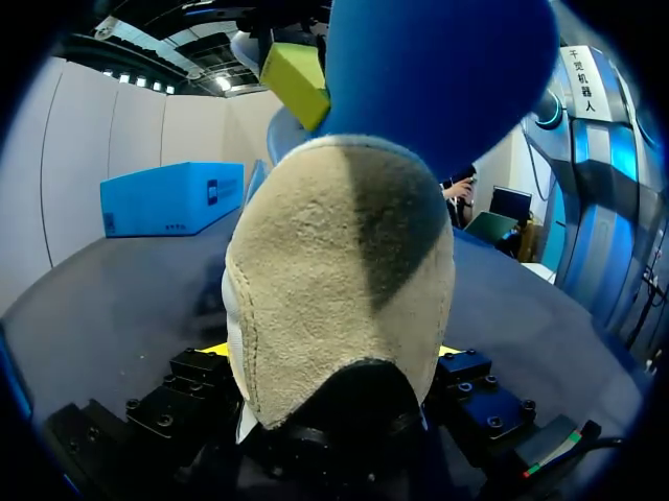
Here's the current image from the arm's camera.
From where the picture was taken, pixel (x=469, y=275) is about 0.273 metres away.
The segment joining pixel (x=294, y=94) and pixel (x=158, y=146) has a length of 2.700 metres.
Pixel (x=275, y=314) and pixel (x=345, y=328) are 0.017 metres apart.
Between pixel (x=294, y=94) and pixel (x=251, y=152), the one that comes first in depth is pixel (x=294, y=94).
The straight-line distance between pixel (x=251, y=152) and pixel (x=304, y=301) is 2.705 metres.
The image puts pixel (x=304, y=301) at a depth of 0.050 metres.
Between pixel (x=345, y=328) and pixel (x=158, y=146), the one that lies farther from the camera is pixel (x=158, y=146).
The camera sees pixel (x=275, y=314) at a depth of 0.050 metres.
